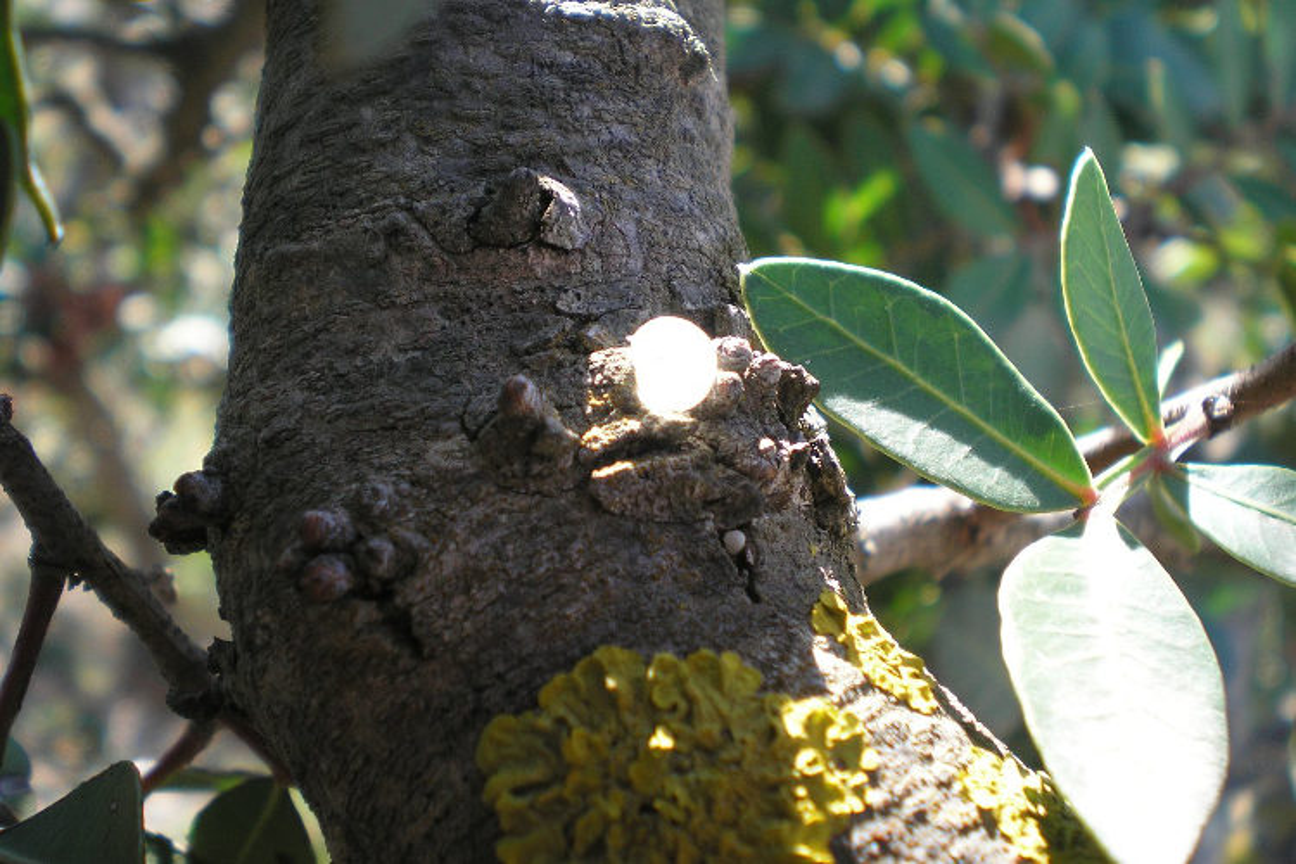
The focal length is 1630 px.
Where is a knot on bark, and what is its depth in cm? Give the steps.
Location: (704, 441)
Endpoints: (583, 448), (825, 441)
Span in pixels = sqrt((825 - 583)**2 + (448 - 441)**2) = 242 px
True span ~ 2.1 cm
Distance from the camera = focal length * true span / span in pixels = 1630 * 2.1 / 242 = 14.1 cm
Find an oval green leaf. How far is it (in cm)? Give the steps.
Location: (916, 382)
Endpoints: (750, 265), (1089, 500)
Span in pixels = sqrt((1089 - 750)**2 + (500 - 265)**2) = 412 px
True span ~ 3.8 cm
Distance from the camera = focal length * true span / span in pixels = 1630 * 3.8 / 412 = 15.0 cm
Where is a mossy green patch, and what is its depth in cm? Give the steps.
Location: (875, 654)
Endpoints: (818, 602), (935, 707)
Span in pixels = sqrt((935 - 818)**2 + (707 - 602)**2) = 157 px
True span ~ 1.4 cm
Distance from the camera = focal length * true span / span in pixels = 1630 * 1.4 / 157 = 14.5 cm
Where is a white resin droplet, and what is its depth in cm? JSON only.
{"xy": [673, 363], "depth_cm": 14.1}
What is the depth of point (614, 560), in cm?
13.4
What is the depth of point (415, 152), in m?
0.153
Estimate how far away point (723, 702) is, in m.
0.128
